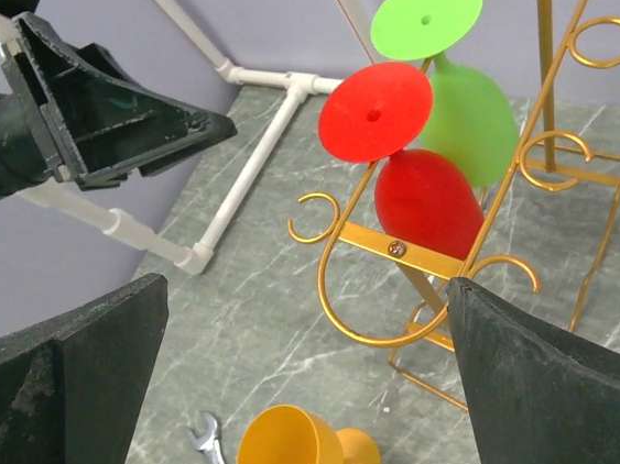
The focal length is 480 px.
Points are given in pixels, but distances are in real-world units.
measured distance the point at (615, 40) to the point at (294, 433): 54cm
camera range to the point at (615, 40): 51cm
the point at (177, 116) depth from viewpoint: 29cm
distance the point at (597, 195) to the point at (545, 92): 35cm
camera range to the point at (144, 194): 87cm
real distance the point at (177, 116) to the point at (144, 194): 62cm
measured depth of the point at (597, 195): 54cm
